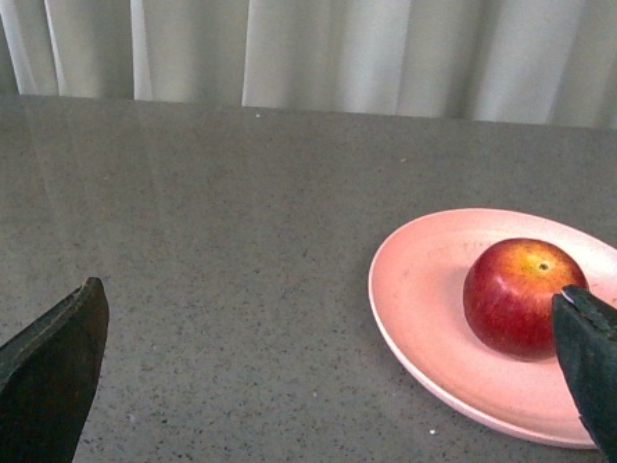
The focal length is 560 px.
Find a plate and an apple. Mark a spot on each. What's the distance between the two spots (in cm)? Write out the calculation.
Plate: pixel (441, 318), depth ~ 41.5 cm
Apple: pixel (517, 291), depth ~ 35.2 cm
Difference across the image ~ 4.4 cm
Depth difference = 41.5 - 35.2 = 6.3 cm
Straight-line distance = sqrt(difference across the image**2 + depth difference**2) = sqrt(4.4**2 + 6.3**2) = 7.7 cm
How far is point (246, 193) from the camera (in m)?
0.57
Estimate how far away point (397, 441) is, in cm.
33.3
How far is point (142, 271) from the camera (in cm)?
46.8
